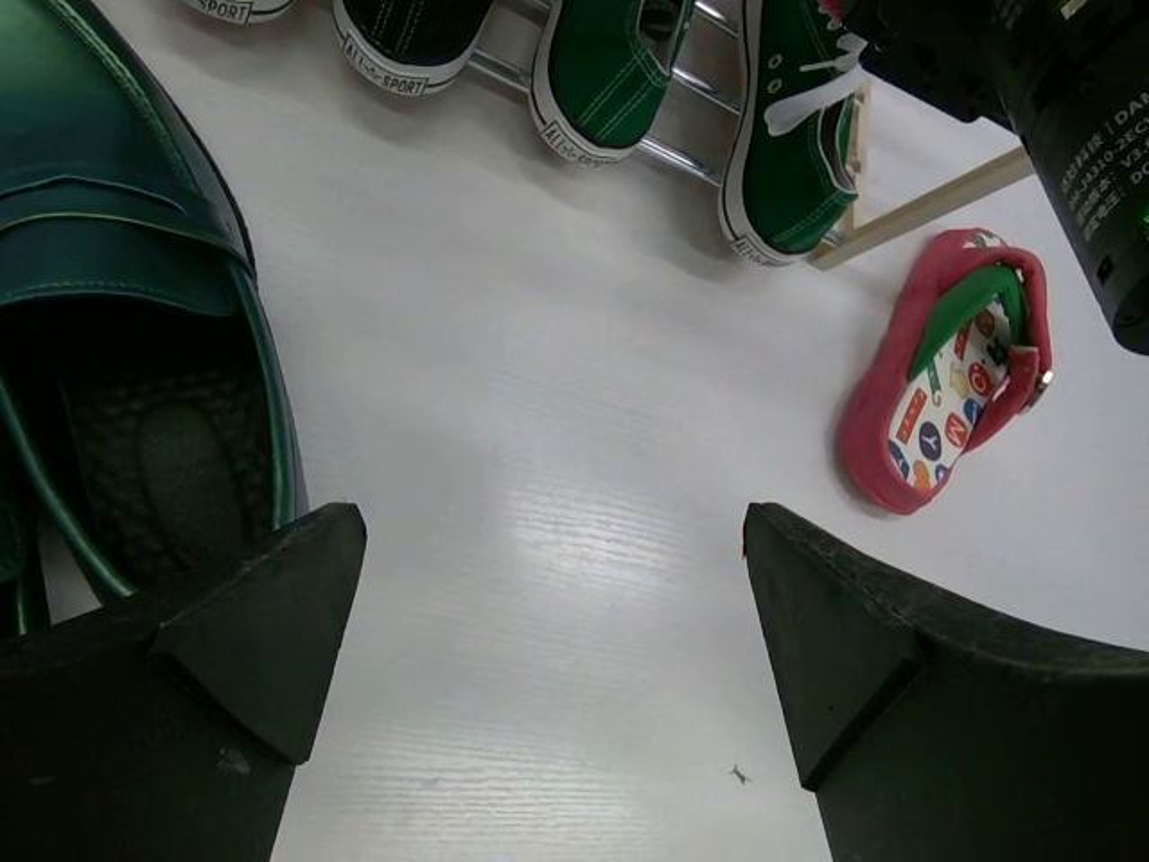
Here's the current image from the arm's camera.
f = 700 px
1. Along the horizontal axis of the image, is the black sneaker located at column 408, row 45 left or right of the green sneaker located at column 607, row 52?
Left
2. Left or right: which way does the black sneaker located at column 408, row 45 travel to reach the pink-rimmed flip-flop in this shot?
Right
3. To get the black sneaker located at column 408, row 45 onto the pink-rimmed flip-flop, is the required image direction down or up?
Down
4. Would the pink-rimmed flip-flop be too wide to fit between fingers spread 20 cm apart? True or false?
False
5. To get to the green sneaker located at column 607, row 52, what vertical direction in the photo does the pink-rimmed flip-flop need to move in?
Up
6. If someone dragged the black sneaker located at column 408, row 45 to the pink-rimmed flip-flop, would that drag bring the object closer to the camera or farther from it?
Farther
